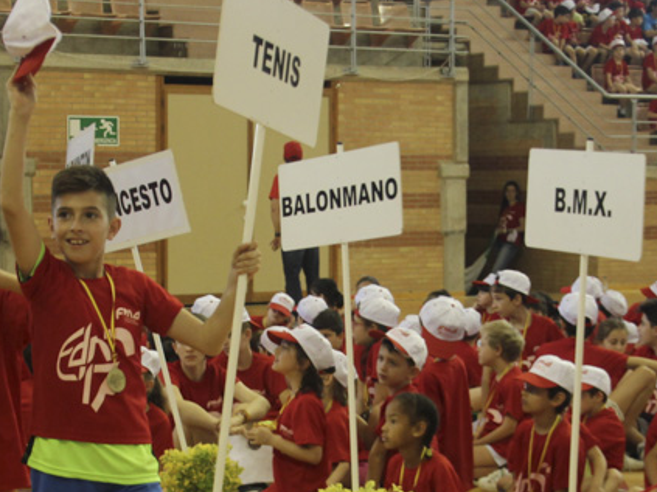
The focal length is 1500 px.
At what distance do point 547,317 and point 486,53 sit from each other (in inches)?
418

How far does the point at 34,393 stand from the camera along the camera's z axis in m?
4.65

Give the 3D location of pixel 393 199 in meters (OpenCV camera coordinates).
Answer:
(0.30, -0.21, 7.01)

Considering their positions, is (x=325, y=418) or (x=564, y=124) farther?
(x=564, y=124)

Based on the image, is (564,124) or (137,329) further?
(564,124)

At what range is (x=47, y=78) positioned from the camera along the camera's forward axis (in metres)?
16.3

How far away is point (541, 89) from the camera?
21660mm

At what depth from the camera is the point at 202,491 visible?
7.76m

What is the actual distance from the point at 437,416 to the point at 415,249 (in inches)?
453

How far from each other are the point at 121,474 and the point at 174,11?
47.5 feet

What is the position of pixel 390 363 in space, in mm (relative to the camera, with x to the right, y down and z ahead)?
(333, 642, 8167)

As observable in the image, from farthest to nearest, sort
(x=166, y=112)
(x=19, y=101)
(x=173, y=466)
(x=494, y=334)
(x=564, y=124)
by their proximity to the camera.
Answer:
1. (x=564, y=124)
2. (x=166, y=112)
3. (x=494, y=334)
4. (x=173, y=466)
5. (x=19, y=101)

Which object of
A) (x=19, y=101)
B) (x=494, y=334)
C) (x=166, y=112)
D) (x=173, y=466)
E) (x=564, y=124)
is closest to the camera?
(x=19, y=101)

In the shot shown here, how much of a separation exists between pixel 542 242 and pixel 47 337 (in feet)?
11.7

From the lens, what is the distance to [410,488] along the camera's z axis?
25.3ft

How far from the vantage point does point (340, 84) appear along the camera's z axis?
727 inches

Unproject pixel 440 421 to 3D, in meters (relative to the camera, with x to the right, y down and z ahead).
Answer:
(0.62, 0.98, 8.44)

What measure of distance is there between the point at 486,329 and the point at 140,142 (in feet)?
27.2

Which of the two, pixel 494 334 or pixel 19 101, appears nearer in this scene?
pixel 19 101

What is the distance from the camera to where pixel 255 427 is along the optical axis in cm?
853

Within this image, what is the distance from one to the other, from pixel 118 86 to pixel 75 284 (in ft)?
40.5

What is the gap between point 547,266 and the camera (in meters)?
21.0

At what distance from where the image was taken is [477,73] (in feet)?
72.3
